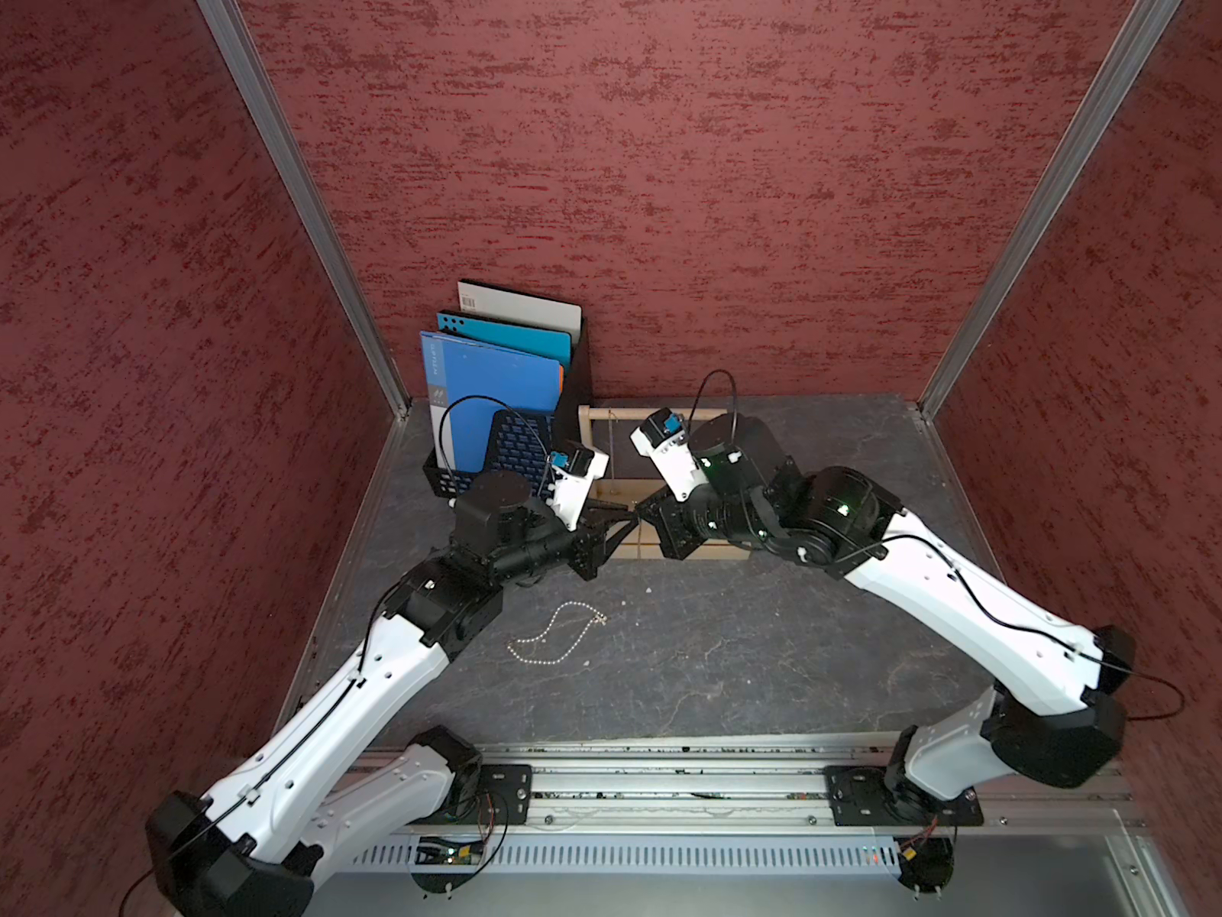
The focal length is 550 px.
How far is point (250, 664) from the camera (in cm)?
79.8
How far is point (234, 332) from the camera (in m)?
0.759
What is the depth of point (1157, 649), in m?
0.723
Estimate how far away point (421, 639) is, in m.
0.479
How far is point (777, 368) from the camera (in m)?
1.201
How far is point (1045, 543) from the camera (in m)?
0.920
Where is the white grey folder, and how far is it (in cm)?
(477, 300), 101.3 cm
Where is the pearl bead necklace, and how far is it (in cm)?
(602, 618), 91.3 cm
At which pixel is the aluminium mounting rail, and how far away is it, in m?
(1020, 798), 0.770 m
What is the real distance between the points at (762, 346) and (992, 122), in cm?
51.0
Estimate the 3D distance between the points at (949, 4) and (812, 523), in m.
0.744
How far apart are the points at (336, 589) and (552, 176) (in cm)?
80.8
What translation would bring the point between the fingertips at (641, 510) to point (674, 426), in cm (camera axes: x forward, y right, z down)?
-11.0, 3.3, -9.4
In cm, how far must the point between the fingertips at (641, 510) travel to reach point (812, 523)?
26.5
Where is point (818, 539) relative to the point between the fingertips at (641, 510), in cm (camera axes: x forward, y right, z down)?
-22.7, 14.0, 0.1
